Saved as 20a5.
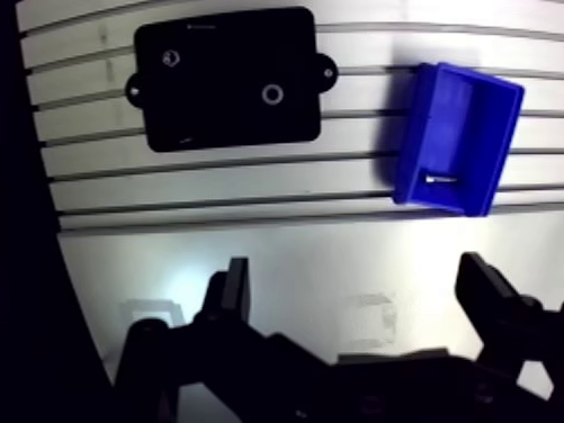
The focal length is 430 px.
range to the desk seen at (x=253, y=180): 20.3 in
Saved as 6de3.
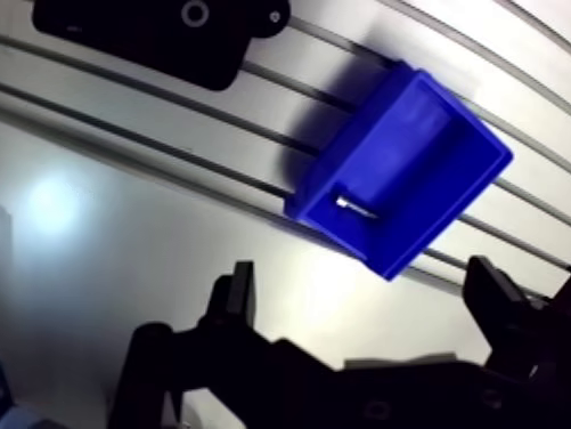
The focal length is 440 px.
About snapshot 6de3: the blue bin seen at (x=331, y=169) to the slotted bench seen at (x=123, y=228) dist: 9.1 in
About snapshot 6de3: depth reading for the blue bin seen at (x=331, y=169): 12.9 in
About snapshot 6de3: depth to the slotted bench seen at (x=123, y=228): 17.0 in
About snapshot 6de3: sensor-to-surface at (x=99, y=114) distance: 15.0 in
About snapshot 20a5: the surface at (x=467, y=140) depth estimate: 19.0 in
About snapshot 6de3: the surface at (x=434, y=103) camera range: 14.0 in
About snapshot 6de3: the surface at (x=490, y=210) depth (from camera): 15.9 in
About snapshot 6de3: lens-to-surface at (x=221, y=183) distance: 16.2 in
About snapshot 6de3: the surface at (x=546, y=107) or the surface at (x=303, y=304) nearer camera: the surface at (x=546, y=107)
